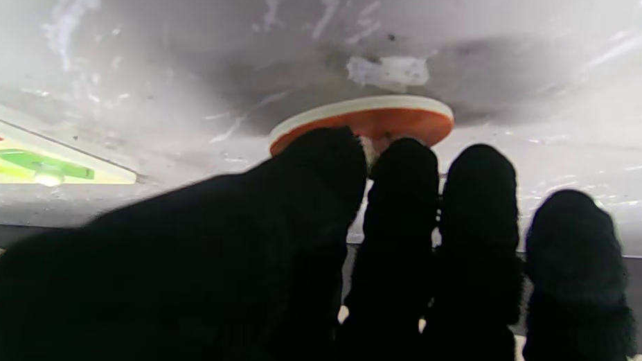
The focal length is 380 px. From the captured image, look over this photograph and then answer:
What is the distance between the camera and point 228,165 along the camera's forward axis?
0.200m

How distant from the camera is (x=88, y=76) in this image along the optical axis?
0.401 ft

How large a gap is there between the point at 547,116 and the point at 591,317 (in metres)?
0.057

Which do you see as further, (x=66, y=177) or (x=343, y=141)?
(x=66, y=177)

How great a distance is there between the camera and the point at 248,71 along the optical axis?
0.107 metres

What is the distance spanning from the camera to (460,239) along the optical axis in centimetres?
10.3

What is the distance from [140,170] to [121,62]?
129mm

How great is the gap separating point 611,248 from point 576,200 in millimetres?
13

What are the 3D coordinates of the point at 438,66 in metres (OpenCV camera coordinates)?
(0.029, -0.028, 0.093)

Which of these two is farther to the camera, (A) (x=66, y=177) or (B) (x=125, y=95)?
(A) (x=66, y=177)

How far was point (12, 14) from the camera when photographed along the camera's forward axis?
0.310ft

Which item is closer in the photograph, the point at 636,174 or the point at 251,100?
the point at 251,100

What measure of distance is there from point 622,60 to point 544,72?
0.63 inches

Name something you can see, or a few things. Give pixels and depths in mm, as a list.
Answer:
- board [30,162]: 214 mm

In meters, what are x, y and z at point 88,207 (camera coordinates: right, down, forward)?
(-0.251, 0.029, 0.418)

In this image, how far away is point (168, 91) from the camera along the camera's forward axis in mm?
125

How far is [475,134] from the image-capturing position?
127 millimetres

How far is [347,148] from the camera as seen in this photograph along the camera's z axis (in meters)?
0.092
